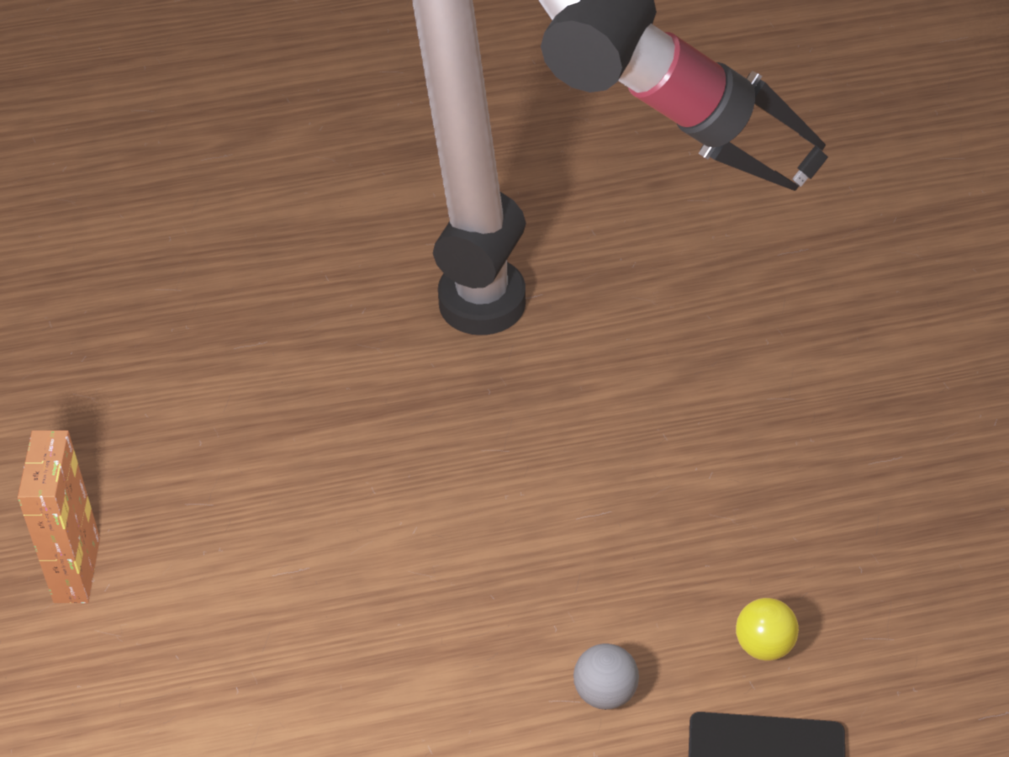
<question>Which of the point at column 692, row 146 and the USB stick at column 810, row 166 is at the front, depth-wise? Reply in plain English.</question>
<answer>Of the two, the point at column 692, row 146 and the USB stick at column 810, row 166, the one nearest the camera is the USB stick at column 810, row 166.</answer>
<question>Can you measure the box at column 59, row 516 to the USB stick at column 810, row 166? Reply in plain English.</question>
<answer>The distance separating the box at column 59, row 516 and the USB stick at column 810, row 166 is roughly 0.84 m.</answer>
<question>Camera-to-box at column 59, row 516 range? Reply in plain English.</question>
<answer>The box at column 59, row 516 has a depth from the camera of 1.99 m.</answer>
